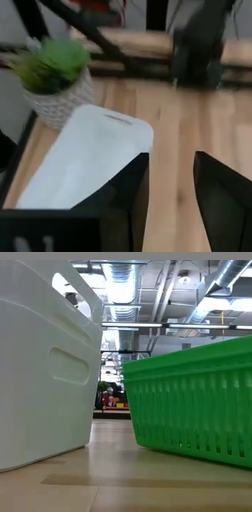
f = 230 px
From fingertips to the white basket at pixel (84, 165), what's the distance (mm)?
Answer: 298
